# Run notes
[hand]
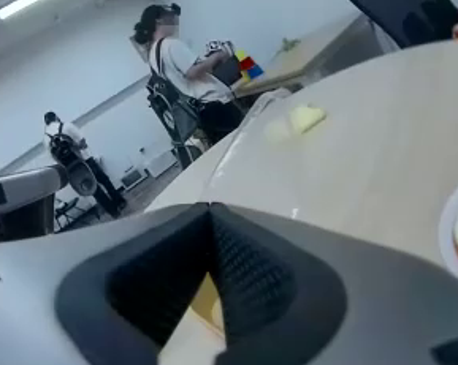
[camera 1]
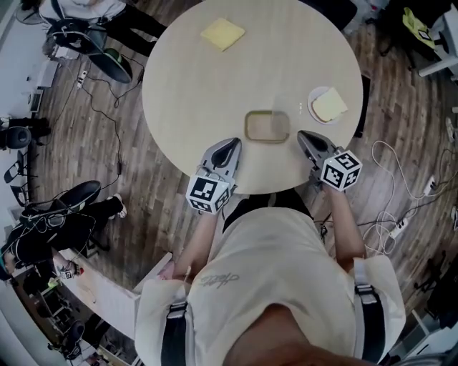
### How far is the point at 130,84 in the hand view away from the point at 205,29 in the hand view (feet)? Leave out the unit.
5.1

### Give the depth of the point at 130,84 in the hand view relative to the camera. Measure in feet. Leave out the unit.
11.3

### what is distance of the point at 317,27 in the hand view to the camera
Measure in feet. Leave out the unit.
5.9

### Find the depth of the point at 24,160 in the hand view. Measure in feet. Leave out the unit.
9.9

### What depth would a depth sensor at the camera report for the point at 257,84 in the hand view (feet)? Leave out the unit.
4.5

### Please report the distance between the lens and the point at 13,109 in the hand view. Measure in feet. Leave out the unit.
9.0

